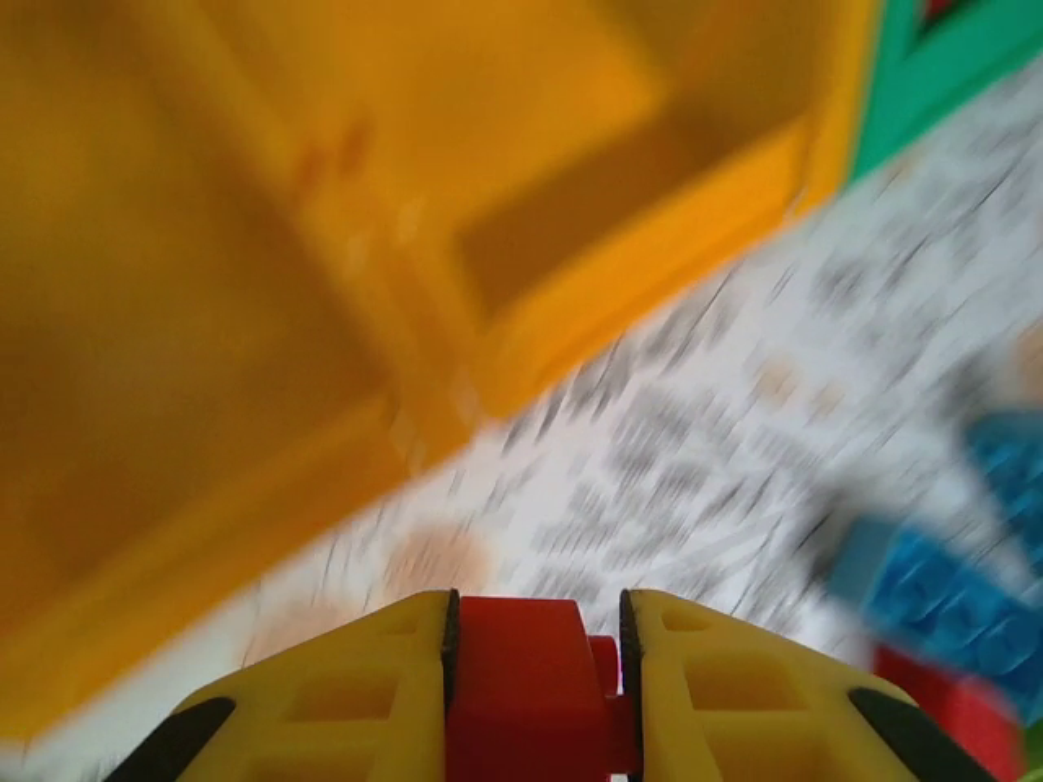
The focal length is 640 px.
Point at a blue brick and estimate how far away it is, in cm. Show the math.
Position in the image: (929, 603)
Edge pixels: (925, 658), (977, 570)
Size in the image = sqrt((977 - 925)**2 + (658 - 570)**2) = 102 px
Real size ~ 3.0 cm
Depth = focal length * real size / size in the image = 640 * 3.0 / 102 = 18.8 cm
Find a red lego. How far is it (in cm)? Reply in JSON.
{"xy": [965, 707], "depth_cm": 17.0}
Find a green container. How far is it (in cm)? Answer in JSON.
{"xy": [932, 65], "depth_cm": 16.8}
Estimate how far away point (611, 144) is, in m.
0.194
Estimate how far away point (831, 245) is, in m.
0.207
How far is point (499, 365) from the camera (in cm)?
14.6
